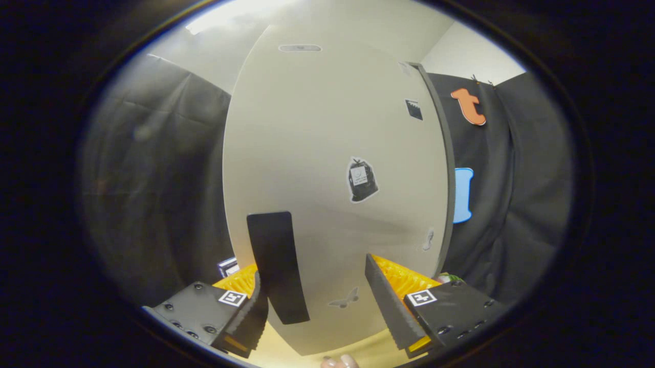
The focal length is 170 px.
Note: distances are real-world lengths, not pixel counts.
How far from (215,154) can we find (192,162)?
0.16 metres

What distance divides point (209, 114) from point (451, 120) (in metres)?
1.29

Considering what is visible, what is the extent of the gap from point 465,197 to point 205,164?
134.1cm

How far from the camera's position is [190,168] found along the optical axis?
0.60 meters

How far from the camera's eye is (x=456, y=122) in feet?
1.96

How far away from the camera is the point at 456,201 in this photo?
0.65 meters

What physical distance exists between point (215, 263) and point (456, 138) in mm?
1441

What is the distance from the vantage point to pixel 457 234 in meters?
0.66

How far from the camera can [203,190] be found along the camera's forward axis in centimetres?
68.0

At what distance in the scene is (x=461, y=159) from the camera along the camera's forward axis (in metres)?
0.62

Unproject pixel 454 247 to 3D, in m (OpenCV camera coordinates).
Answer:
(0.652, 0.346, 0.671)

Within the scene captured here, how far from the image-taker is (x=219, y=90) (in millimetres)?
675

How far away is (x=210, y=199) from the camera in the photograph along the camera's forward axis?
712 mm

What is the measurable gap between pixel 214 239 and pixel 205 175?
39.0 centimetres

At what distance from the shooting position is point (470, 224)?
63.2cm

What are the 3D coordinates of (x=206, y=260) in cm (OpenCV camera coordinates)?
(-65.6, 42.2, 61.6)

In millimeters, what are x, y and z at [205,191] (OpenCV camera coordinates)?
(-654, 7, 690)

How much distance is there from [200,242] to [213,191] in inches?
12.72
